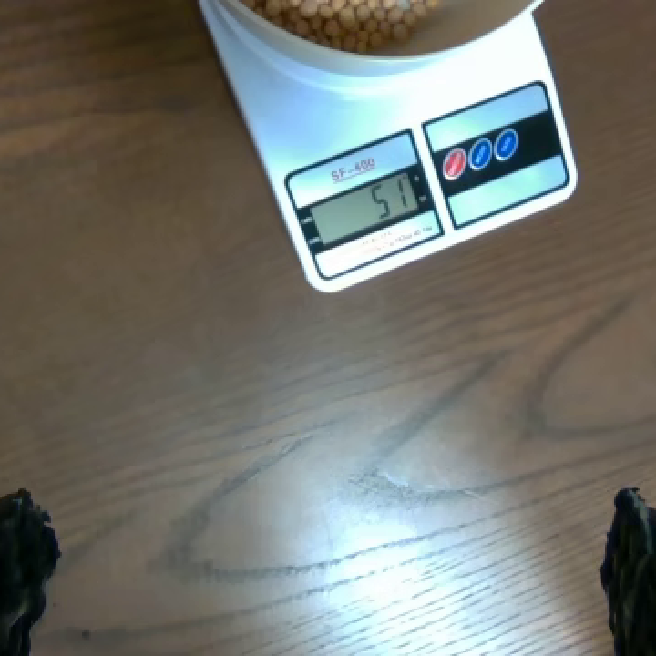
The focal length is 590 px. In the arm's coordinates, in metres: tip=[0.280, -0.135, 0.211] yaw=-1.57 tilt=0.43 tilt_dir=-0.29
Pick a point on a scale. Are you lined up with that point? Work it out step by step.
Scale: pixel (416, 153)
Spot straight below the gripper: (279, 374)
Error right in the picture ≈ 0.065 m
Error up in the picture ≈ 0.112 m
Picture right, in the arm's axes = (cos(yaw), sin(yaw)) = (cos(-1.57), sin(-1.57)) = (0.001, -1.000)
Picture up, in the arm's axes = (-sin(yaw), cos(yaw)) = (1.000, 0.001)
Move = error right * picture right + error up * picture up = 0.065 * (0.001, -1.000) + 0.112 * (1.000, 0.001) = (0.112, -0.065) m
Target = tip + move = (0.280, -0.135) + (0.112, -0.065) = (0.392, -0.200) m
Distance to move = sqrt(0.112^2 + (-0.065)^2) = 0.129 m
Lined up (within 0.02 m)? 0.129 >= 0.02, so no
